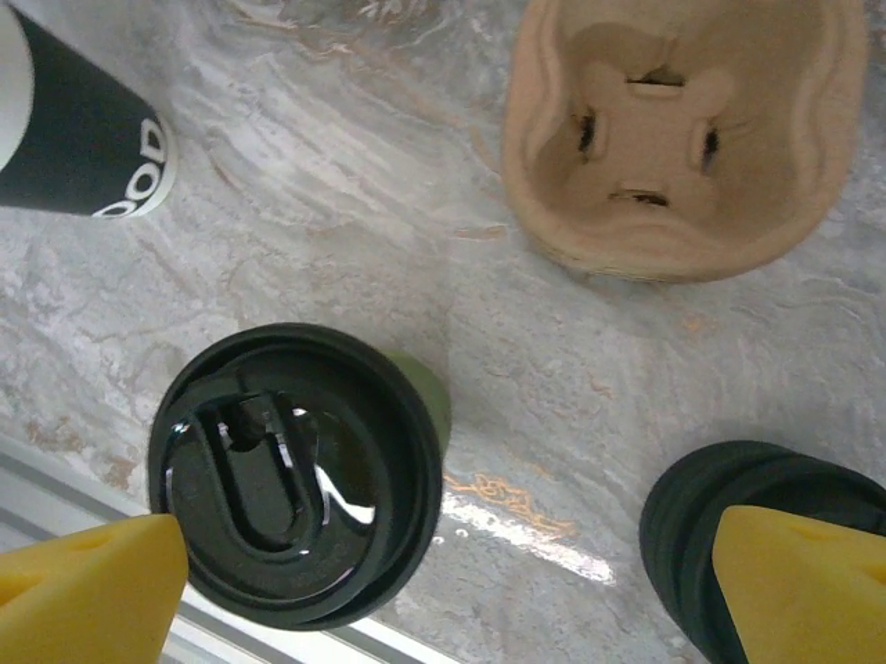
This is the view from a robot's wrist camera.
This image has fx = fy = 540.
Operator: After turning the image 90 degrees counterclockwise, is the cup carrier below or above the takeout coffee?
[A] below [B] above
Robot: B
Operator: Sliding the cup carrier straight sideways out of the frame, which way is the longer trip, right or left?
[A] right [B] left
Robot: B
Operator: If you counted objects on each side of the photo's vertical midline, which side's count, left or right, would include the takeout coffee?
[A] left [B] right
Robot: A
